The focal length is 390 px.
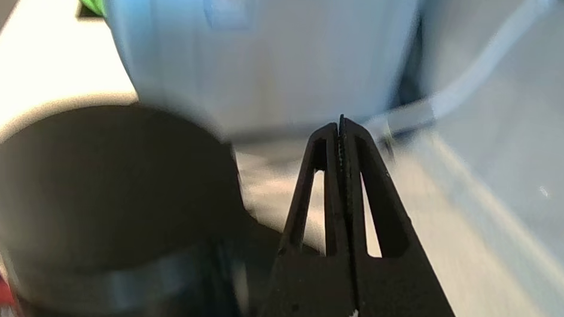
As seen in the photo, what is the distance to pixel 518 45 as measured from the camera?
36.5cm

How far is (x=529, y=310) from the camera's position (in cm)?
37.8

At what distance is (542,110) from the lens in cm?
35.8

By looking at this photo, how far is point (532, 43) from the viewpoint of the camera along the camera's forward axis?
35.0cm

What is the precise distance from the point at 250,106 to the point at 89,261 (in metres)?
0.334

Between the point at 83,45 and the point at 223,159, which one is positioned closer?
the point at 223,159

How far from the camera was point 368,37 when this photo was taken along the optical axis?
1.458 feet

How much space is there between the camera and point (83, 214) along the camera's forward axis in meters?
0.170

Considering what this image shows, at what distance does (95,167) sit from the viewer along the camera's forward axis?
18.8 cm

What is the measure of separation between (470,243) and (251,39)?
341 millimetres

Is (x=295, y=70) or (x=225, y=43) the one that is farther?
(x=295, y=70)

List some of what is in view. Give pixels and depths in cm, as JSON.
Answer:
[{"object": "blurred kettle", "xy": [102, 201], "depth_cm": 17.6}]

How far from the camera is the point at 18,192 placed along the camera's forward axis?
173mm

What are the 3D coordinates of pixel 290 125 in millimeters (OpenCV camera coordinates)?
(13, -44, 509)

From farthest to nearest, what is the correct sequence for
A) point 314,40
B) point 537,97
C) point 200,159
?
point 314,40 > point 537,97 > point 200,159

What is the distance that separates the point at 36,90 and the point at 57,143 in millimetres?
503

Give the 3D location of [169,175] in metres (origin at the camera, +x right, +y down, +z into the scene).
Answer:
(-0.055, 0.008, 0.195)

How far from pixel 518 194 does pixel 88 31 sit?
0.797m
